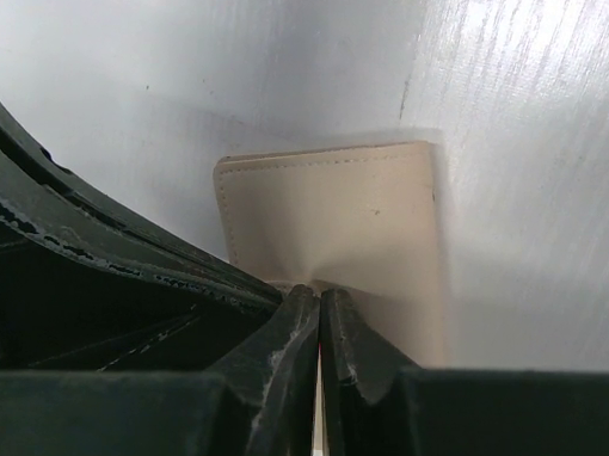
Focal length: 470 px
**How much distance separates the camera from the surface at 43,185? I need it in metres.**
about 0.102 metres

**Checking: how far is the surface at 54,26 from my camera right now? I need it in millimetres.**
about 212 millimetres

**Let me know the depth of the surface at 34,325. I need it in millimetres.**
about 102 millimetres

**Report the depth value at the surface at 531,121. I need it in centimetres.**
about 12.8 centimetres

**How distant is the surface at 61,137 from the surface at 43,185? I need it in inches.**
about 5.6 inches

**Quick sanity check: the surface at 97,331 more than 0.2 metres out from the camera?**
no

